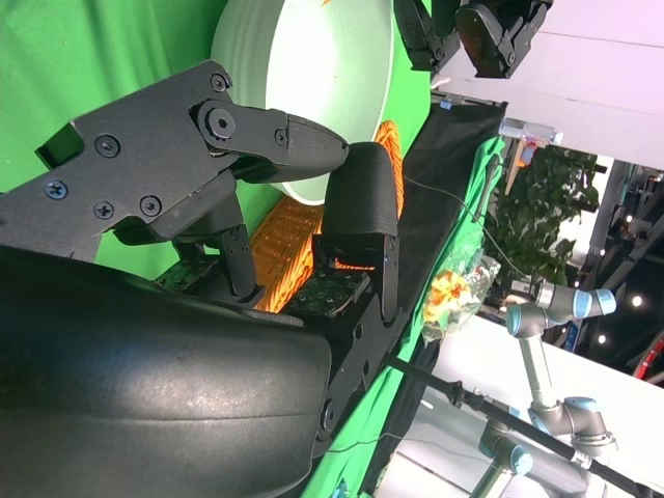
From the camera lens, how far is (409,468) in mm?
1731

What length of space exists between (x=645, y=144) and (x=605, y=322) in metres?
4.11

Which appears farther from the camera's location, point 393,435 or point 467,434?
point 467,434

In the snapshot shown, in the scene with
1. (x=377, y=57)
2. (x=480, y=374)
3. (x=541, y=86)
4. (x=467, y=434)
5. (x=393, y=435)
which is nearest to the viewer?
(x=377, y=57)

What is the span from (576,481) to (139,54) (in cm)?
178.6

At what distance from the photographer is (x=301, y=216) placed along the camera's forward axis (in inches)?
16.46

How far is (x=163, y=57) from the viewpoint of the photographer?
283mm

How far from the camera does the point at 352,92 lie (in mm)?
415

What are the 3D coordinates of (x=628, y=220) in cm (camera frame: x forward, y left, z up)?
(555.1, -404.4, 38.7)

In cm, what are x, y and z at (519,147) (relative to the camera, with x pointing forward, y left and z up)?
(370.4, -167.6, 92.9)

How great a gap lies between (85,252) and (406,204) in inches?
42.81

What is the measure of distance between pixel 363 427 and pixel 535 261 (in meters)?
4.02

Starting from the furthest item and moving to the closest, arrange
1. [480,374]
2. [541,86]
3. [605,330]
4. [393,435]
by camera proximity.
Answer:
[605,330]
[541,86]
[480,374]
[393,435]

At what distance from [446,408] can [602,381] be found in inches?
31.43

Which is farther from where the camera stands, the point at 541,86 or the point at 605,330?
the point at 605,330

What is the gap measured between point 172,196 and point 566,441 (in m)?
1.88

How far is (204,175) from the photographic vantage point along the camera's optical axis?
0.11 metres

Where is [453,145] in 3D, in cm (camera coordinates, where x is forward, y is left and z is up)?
(119.6, -34.5, 30.5)

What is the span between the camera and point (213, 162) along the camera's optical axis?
108 millimetres

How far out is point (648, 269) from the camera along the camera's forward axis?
218.33 inches

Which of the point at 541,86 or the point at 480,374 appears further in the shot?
the point at 541,86

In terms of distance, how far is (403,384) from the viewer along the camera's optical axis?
1.16 meters

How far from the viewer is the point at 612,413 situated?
1712 mm
